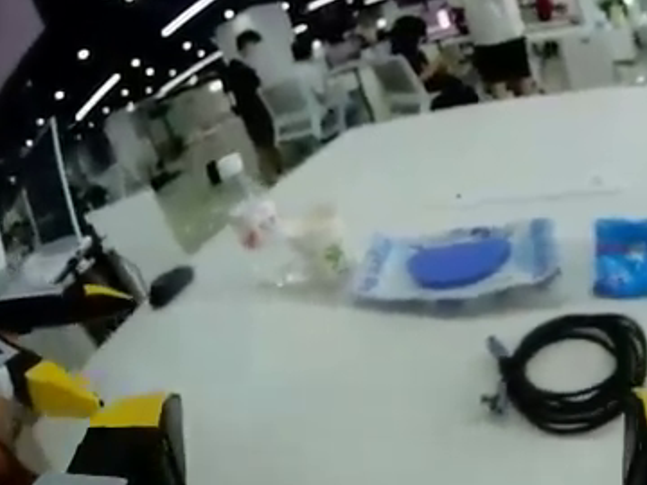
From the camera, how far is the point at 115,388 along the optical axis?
432 mm

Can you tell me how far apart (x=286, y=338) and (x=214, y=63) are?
5726mm

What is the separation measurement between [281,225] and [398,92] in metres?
2.286

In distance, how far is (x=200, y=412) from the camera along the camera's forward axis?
0.342 meters

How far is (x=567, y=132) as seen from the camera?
0.575 meters

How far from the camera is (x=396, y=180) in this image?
66.5 centimetres

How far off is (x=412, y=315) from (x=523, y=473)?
188 millimetres

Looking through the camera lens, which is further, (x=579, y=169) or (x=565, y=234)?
(x=579, y=169)

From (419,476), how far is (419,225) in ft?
1.117

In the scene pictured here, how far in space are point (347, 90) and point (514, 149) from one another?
10.390 feet

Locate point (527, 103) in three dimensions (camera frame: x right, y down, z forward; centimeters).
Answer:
(50.3, -35.8, 81.7)

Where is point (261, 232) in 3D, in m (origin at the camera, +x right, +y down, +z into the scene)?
(-0.075, -0.012, 0.459)

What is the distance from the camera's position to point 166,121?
16.893 feet

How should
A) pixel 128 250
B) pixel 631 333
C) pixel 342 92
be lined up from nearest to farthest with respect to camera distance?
1. pixel 631 333
2. pixel 128 250
3. pixel 342 92

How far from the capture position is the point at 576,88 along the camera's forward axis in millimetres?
2254

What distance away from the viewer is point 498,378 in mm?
244

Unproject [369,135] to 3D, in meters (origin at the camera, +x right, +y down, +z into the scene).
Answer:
(0.123, -0.301, 1.040)

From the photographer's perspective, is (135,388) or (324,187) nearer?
(135,388)

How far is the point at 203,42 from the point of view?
16.339ft

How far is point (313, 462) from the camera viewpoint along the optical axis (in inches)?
9.77

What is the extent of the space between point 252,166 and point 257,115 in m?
0.990

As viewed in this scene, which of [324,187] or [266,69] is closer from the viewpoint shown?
[324,187]

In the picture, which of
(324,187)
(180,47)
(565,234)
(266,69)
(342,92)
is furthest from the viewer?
(180,47)
